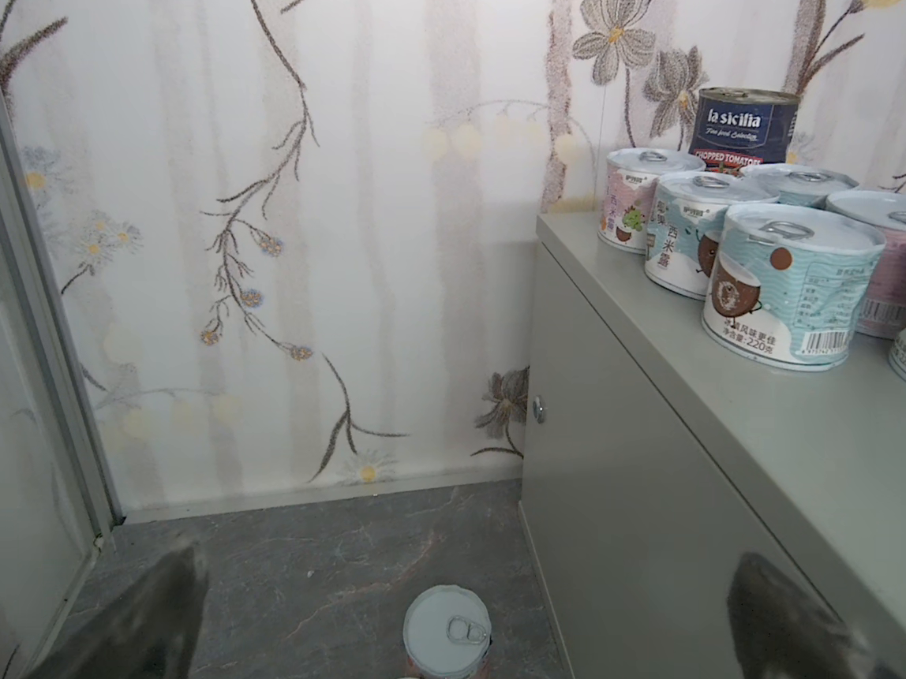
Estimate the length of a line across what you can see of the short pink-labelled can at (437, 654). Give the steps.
True span ≈ 6.6 cm
Opposite edges: (407, 654), (488, 654)
Span in the image = 488 - 407 = 81 px
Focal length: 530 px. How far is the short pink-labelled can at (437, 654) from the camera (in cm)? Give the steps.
Distance from the camera = focal length * true span / span in the image = 530 * 6.6 / 81 = 43.2 cm
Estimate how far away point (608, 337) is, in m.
0.348
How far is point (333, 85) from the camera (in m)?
0.533
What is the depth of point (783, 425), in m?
0.232
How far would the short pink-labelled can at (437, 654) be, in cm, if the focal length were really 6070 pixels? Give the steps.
Distance from the camera = focal length * true span / span in the image = 6070 * 6.6 / 81 = 494.6 cm
